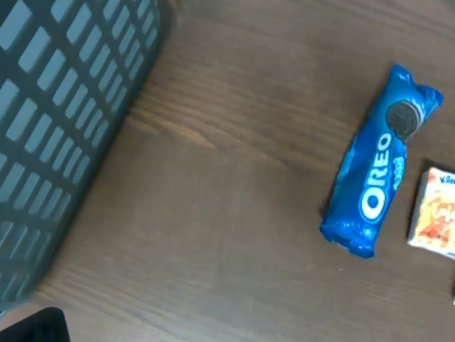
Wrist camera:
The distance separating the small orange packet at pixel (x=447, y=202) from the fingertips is 0.321 meters.
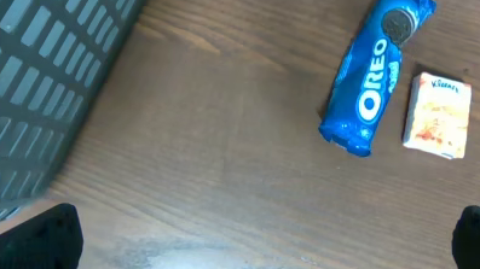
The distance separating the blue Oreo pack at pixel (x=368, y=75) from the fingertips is 0.312 meters.
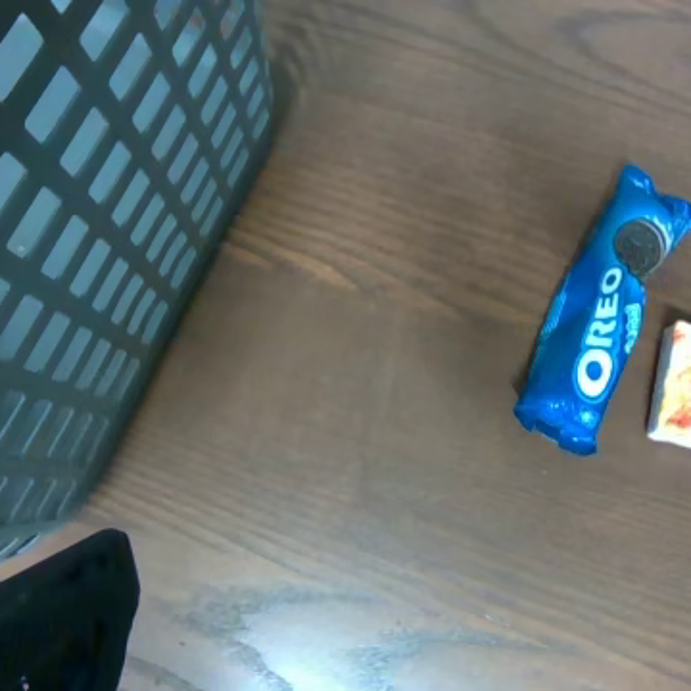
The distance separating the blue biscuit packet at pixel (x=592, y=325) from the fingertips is 0.306 meters.
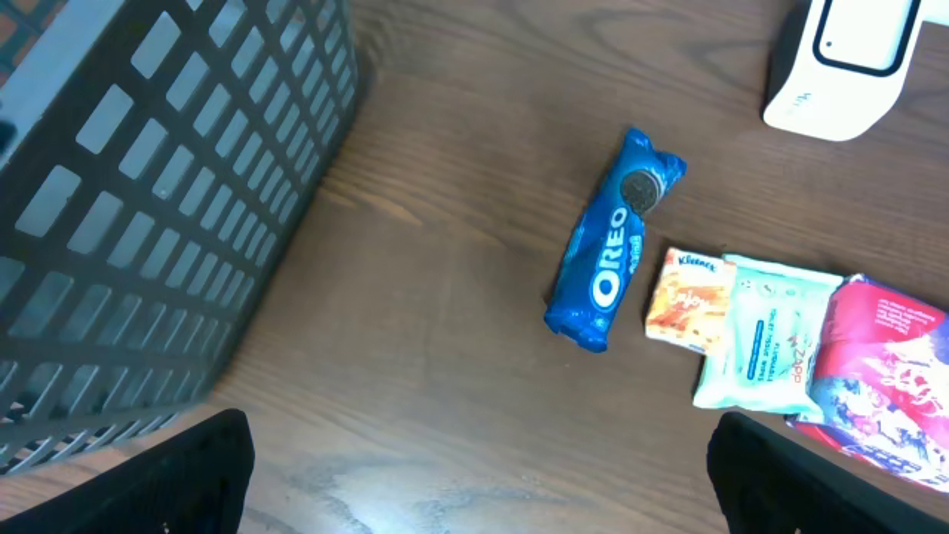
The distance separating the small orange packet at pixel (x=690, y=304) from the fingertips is 0.318 meters.
